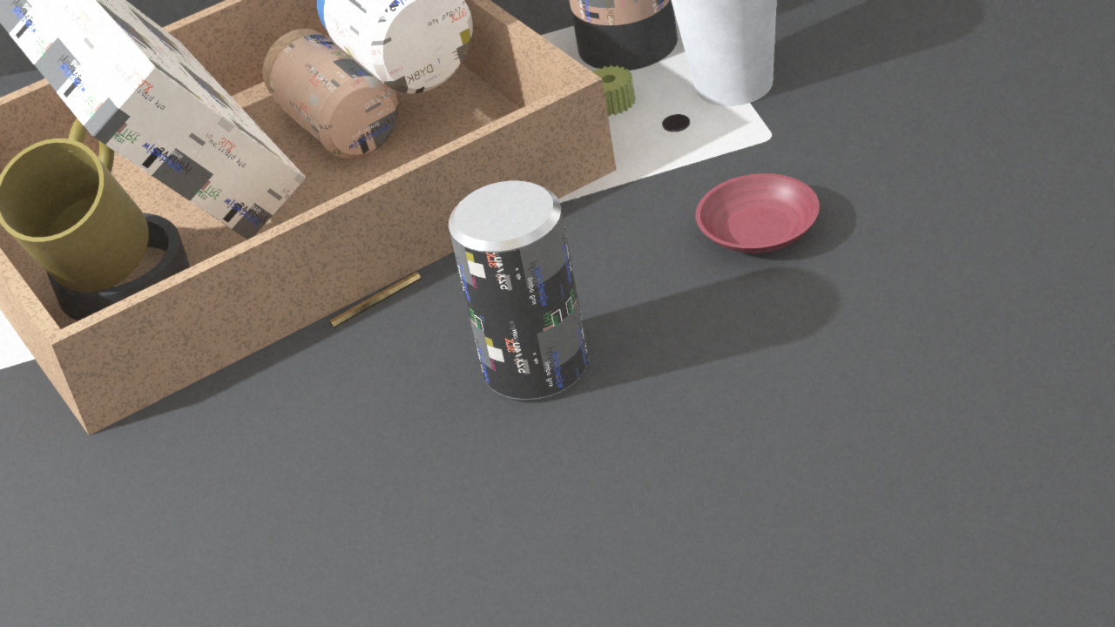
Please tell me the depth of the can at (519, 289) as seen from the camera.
1.12 meters
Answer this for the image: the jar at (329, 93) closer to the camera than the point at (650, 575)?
no
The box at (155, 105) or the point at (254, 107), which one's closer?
the box at (155, 105)
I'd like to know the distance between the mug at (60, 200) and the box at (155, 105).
0.15 meters
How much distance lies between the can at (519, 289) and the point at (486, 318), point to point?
0.03 meters
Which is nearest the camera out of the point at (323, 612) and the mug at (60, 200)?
the point at (323, 612)
